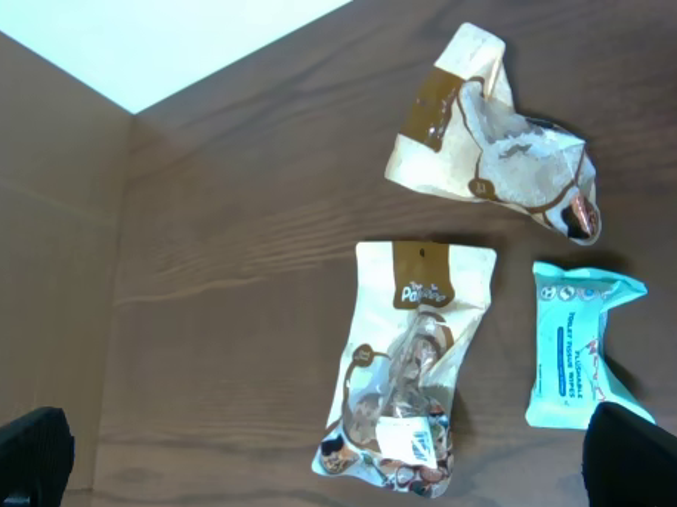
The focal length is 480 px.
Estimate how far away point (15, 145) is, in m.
0.65
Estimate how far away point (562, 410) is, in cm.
34.3
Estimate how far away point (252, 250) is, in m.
0.59
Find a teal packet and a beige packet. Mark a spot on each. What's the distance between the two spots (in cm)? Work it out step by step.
Teal packet: pixel (578, 293), depth ≈ 34.7 cm
Beige packet: pixel (423, 283), depth ≈ 44.1 cm
Gap in the image plane ≈ 8.9 cm
Depth gap = 44.1 - 34.7 = 9.4 cm
Distance = √(gap in the image plane² + depth gap²) = √(8.9² + 9.4²) = 12.9 cm
